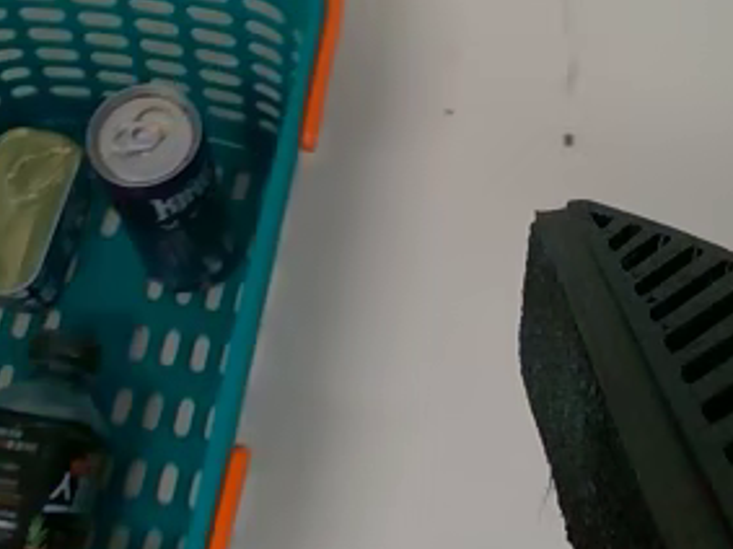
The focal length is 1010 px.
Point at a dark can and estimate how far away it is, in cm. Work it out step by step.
Position in the image: (146, 143)
Edge pixels: (117, 207), (213, 168)
Size in the image = √((213 - 117)² + (207 - 168)²) = 104 px
Actual size ≈ 5.0 cm
Depth = focal length × actual size / size in the image = 1010 × 5.0 / 104 = 48.6 cm
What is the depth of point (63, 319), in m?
0.604
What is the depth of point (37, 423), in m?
0.507
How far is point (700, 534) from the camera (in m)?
0.073
